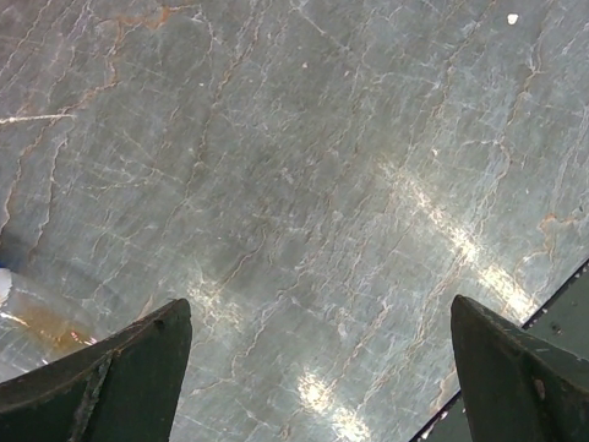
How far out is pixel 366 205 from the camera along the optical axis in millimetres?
298

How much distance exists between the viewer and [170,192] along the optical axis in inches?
11.58

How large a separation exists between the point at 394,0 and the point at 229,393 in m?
0.264

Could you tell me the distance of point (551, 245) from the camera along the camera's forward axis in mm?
303

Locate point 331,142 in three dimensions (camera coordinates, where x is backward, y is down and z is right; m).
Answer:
(-0.297, -0.048, 0.023)

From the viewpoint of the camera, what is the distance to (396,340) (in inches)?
11.79

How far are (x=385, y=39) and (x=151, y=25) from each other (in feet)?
0.459

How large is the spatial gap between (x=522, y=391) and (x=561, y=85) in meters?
0.275

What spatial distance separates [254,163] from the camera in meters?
0.296

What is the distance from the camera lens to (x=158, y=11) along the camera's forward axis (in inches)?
11.54

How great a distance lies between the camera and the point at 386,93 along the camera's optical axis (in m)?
0.298

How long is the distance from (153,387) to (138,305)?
0.610ft

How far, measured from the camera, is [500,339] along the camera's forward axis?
10.5 cm

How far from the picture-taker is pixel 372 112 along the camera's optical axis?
0.978 feet

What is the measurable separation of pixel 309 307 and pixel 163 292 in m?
0.089

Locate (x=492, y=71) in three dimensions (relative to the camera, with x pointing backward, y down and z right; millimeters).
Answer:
(-301, -95, 126)

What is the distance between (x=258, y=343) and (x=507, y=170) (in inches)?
7.58

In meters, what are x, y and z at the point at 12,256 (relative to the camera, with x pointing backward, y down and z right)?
(-0.291, 0.021, -0.165)
